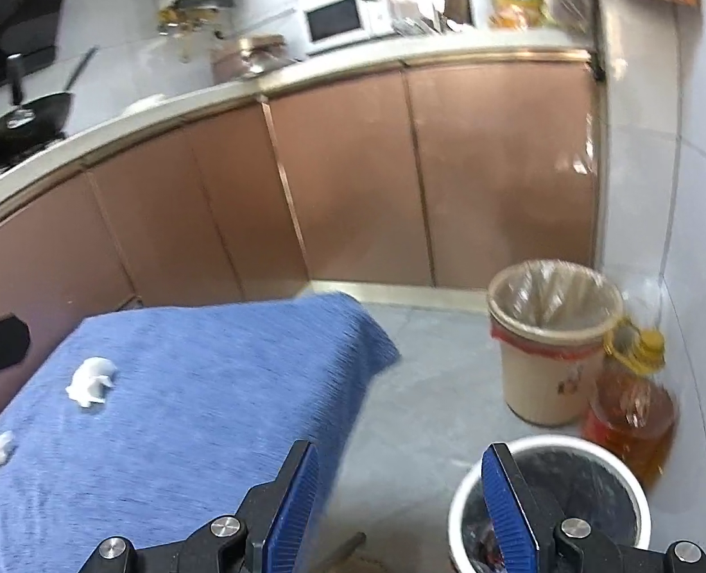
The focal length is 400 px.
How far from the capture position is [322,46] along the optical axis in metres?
1.431

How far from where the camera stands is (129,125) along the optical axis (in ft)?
2.374

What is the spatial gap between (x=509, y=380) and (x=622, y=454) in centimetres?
31.0

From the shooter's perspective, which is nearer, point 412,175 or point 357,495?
point 357,495

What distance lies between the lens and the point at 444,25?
1123mm

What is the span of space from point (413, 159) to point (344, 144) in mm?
201

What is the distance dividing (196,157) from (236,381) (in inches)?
29.43

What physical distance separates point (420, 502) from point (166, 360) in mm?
536

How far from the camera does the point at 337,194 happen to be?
1155 millimetres

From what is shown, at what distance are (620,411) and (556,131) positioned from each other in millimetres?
639

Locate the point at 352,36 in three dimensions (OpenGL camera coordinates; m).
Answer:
(-0.035, 1.003, -1.348)

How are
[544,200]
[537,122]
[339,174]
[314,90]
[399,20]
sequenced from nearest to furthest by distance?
[537,122]
[544,200]
[314,90]
[339,174]
[399,20]

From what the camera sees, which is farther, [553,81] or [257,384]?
[553,81]

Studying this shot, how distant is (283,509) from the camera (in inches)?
3.04

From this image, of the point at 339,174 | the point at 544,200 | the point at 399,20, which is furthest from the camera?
the point at 399,20

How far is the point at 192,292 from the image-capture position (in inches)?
37.18

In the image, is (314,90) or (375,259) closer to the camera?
(314,90)

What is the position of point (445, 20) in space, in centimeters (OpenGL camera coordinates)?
(27.9, 94.4, -112.8)

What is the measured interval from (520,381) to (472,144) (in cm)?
57.3

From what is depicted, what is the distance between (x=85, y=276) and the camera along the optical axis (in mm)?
683

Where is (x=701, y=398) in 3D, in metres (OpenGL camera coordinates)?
(0.470, -0.132, -0.365)

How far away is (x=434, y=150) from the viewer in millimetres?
956

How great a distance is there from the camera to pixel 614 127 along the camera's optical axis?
57.3 centimetres
